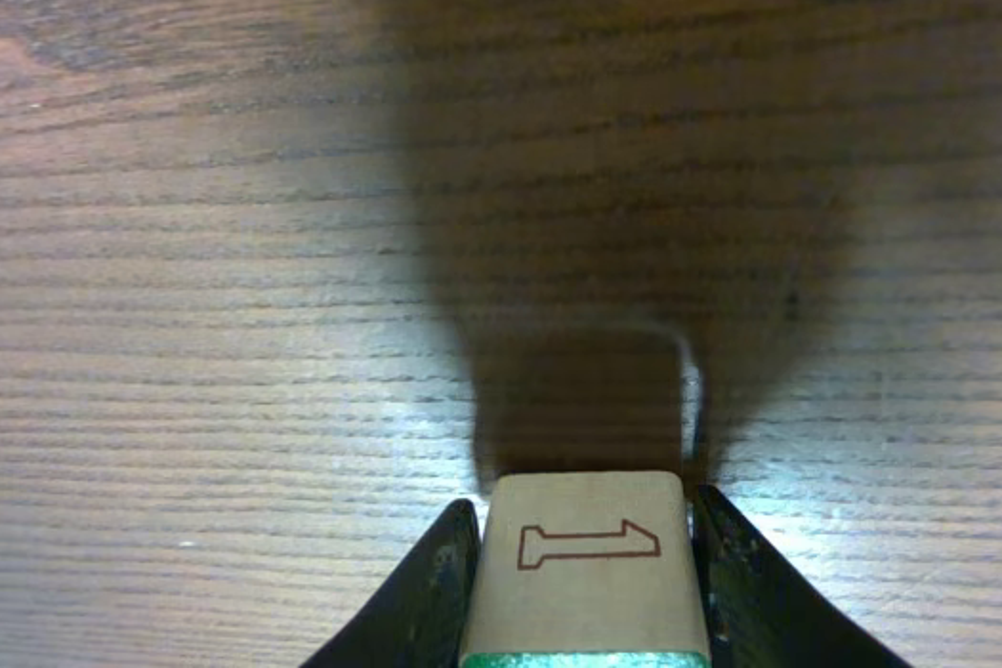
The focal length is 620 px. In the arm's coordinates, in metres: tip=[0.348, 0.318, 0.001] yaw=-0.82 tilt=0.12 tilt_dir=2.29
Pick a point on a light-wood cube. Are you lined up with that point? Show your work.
Light-wood cube: pixel (581, 542)
Where the gripper would land: (575, 510)
Error right in the picture ≈ 0.002 m
Error up in the picture ≈ 0.010 m, ignoring height (the point only appears below the landing spot because of the viewpoint)
Picture right, in the arm's axes = (cos(yaw), sin(yaw)) = (cos(-0.82), sin(-0.82)) = (0.682, -0.731)
Picture up, in the arm's axes = (-sin(yaw), cos(yaw)) = (0.731, 0.682)
Move = error right × picture right + error up × picture up = 0.002 × (0.682, -0.731) + 0.010 × (0.731, 0.682) = (0.009, 0.005) m
New position = tip + move = (0.348, 0.318) + (0.009, 0.005) = (0.357, 0.323) m
Length of the move = √(0.009² + 0.005²) = 0.010 m
Lined up (within 0.02 m)? 0.010 < 0.02, so yes
